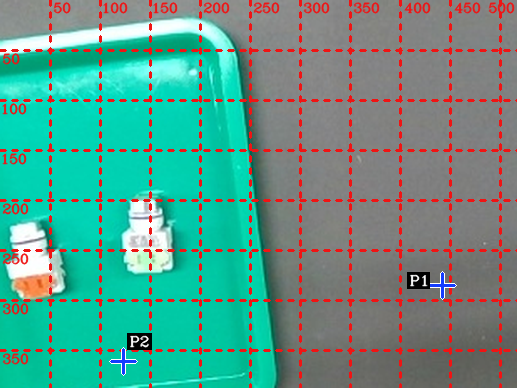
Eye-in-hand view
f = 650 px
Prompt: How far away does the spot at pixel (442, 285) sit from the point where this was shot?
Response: about 56.1 cm

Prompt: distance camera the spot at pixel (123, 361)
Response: about 58.2 cm

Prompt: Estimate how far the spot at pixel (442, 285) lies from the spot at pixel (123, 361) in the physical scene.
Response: about 29.6 cm

